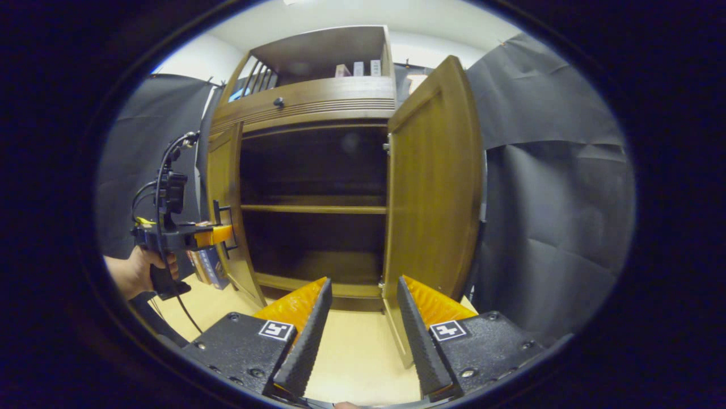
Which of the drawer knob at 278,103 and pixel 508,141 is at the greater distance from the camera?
pixel 508,141
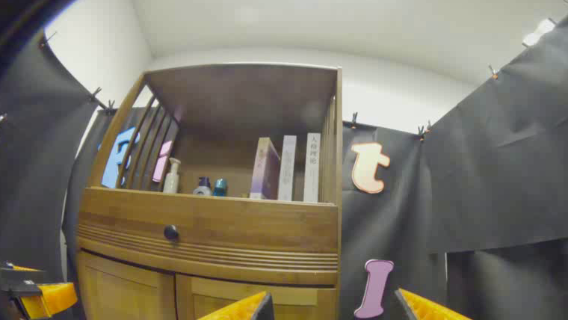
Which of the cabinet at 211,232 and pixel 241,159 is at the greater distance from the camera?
pixel 241,159
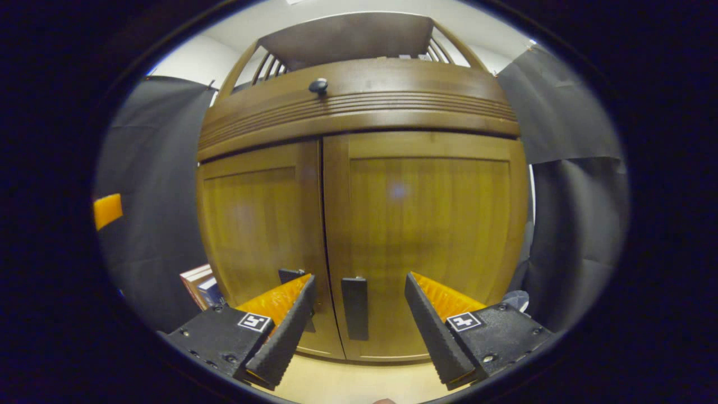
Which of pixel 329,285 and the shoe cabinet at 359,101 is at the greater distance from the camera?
pixel 329,285
